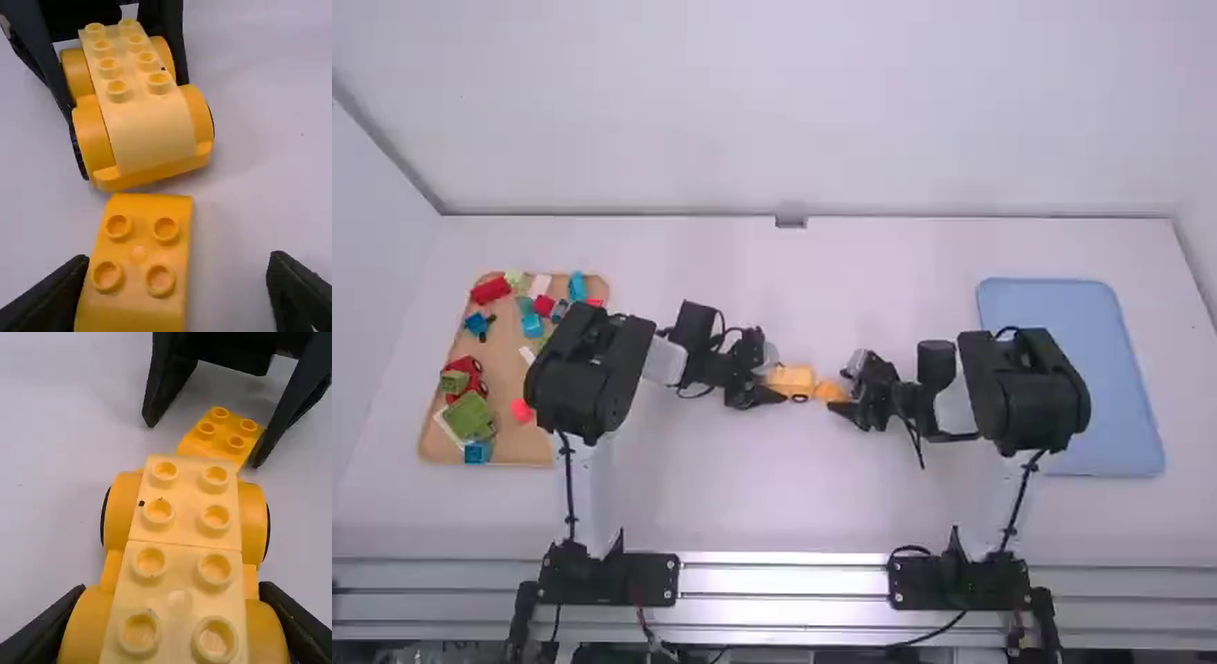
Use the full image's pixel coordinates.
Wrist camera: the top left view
To line the gripper up with the block at (137, 260), it should move 14 millimeters to the left and 8 millimeters up.
